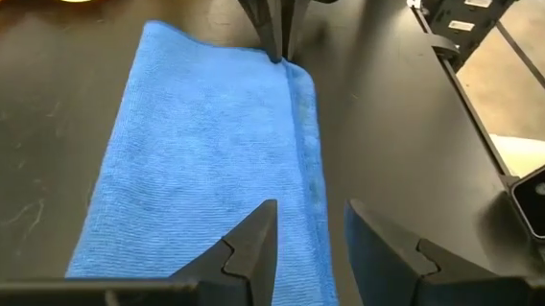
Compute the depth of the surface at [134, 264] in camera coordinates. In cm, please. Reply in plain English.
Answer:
Somewhere near 16.4 centimeters.
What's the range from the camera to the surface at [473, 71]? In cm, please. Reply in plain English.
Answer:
Around 181.7 centimeters.
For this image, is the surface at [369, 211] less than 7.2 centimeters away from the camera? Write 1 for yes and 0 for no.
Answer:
0
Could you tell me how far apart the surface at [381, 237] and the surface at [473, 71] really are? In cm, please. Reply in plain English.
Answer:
The distance is about 216.6 centimeters.
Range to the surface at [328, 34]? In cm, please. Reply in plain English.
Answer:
It's roughly 33.4 centimeters from the lens.
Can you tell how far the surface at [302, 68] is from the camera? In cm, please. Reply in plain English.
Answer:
About 29.1 centimeters from the camera.
